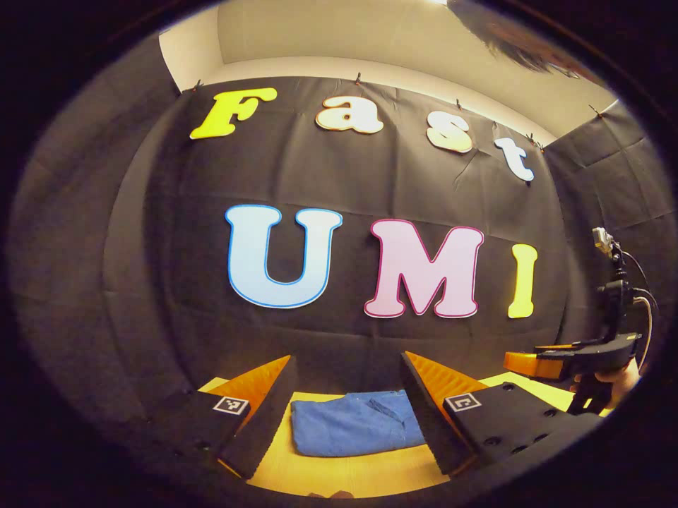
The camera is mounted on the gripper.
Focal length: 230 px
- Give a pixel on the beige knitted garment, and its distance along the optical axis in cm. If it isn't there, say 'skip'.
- skip
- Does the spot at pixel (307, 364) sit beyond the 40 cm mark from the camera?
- Yes
